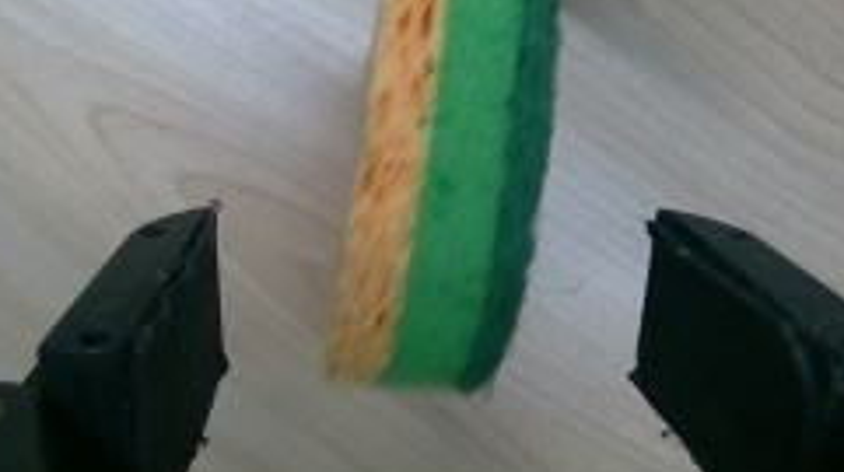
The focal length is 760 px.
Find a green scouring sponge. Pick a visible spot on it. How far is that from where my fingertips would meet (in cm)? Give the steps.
Where the fingertips would meet: pixel (426, 257), depth ≈ 11.2 cm
Green scouring sponge: pixel (453, 169), depth ≈ 10.1 cm
Ahead = object depth - fingertip depth = 10.1 - 11.2 = -1.1 cm
Right of the fingertips ≈ 0.3 cm
Down from the fingertips ≈ -1.2 cm
Straight-line distance = √(ahead² + right² + down²) = √((-1.1)² + 0.3² + (-1.2)²) = 1.7 cm
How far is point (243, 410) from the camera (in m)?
0.195
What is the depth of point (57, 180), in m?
0.194
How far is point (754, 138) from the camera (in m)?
0.209
